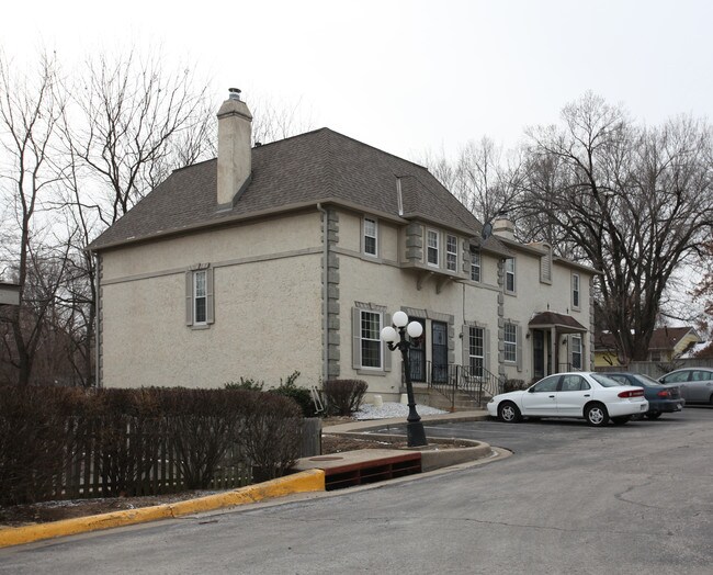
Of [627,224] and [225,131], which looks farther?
[627,224]

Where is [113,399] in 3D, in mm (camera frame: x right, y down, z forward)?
(-3247, 1503, 11258)

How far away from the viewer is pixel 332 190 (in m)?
24.9

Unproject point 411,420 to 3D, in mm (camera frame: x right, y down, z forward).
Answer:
(1061, 2554, 16141)

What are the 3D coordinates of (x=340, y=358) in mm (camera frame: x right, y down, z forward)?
(-460, 2044, 24344)

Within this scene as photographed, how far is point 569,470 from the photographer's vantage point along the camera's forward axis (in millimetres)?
13477

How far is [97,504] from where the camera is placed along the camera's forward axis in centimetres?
1065

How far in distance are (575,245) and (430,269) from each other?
23.6 m

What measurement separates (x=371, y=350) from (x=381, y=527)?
1678 cm

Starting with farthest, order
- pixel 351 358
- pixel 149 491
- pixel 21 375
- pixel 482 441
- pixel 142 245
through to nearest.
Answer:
pixel 21 375 → pixel 142 245 → pixel 351 358 → pixel 482 441 → pixel 149 491

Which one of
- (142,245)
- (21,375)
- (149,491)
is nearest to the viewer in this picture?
(149,491)

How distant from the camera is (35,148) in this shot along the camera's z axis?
120ft

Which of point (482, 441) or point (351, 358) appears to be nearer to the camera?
point (482, 441)

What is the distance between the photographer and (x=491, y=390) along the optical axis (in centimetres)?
3103

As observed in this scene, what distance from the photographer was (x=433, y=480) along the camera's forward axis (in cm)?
1316

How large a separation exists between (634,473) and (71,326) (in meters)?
35.3

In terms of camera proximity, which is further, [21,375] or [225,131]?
[21,375]

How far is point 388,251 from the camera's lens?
87.5 feet

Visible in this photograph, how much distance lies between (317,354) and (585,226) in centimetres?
2743

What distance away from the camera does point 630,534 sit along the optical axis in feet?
26.9

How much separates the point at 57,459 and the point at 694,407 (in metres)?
25.9

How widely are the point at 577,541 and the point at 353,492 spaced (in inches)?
195

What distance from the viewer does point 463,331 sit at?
98.2 ft
